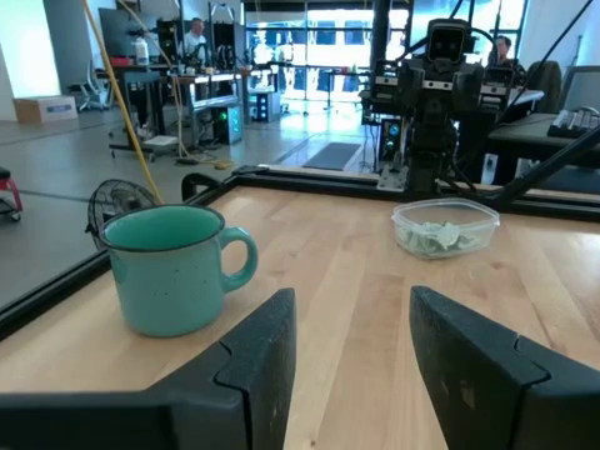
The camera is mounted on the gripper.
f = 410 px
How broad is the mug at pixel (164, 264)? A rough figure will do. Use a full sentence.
The mug at pixel (164, 264) has a width of 14 cm.
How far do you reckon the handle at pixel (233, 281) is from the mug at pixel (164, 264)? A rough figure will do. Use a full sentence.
The real-world distance between the handle at pixel (233, 281) and the mug at pixel (164, 264) is approximately 10 cm.
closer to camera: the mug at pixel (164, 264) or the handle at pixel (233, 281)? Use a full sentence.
Between the mug at pixel (164, 264) and the handle at pixel (233, 281), the one closer to the camera is the mug.
